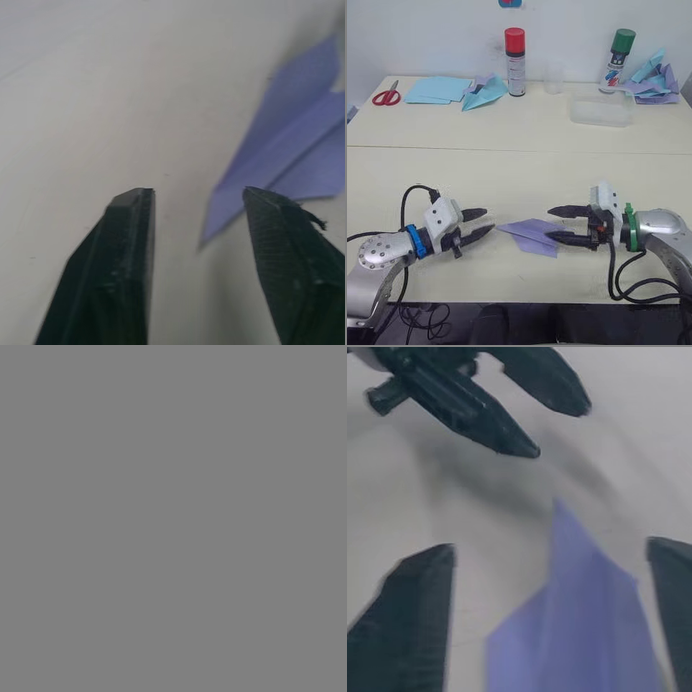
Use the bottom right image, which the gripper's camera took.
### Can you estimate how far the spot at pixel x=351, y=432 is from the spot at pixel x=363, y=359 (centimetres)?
about 10.8 cm

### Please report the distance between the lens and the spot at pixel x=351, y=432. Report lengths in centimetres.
about 33.5 cm

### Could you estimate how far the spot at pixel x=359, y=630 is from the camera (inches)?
about 2.7 in

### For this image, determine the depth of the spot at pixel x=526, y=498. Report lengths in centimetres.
about 26.4 cm

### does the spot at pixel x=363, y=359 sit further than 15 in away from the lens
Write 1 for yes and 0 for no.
0

